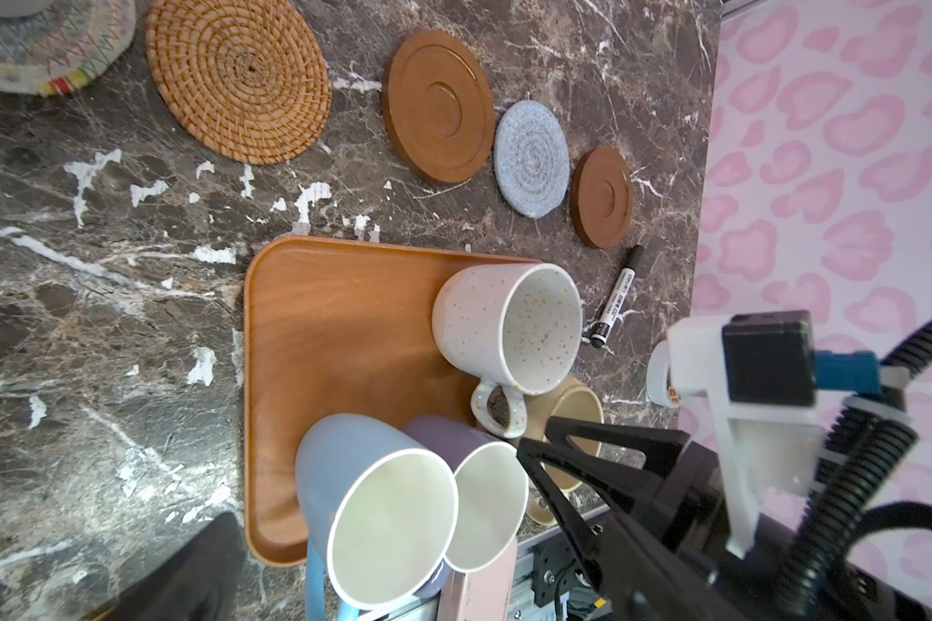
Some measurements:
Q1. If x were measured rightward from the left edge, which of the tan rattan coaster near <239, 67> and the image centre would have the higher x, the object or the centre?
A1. the centre

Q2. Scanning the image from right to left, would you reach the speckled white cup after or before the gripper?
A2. before

